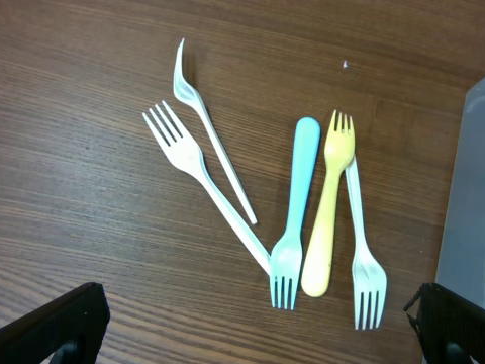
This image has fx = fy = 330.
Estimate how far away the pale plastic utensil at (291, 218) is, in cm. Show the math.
True size: about 15.9 cm
Endpoints: (278, 308), (307, 118)
Size in pixels = sqrt((307 - 278)^2 + (308 - 118)^2) = 192 px
Depth = focal length * true size / size in pixels = 330 * 15.9 / 192 = 27.3 cm
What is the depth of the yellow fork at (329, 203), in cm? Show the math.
True size: about 15.9 cm
Endpoints: (313, 296), (345, 115)
Size in pixels = sqrt((345 - 313)^2 + (296 - 115)^2) = 184 px
Depth = focal length * true size / size in pixels = 330 * 15.9 / 184 = 28.5 cm
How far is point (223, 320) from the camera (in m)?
0.249
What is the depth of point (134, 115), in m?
0.277
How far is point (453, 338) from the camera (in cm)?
7.9
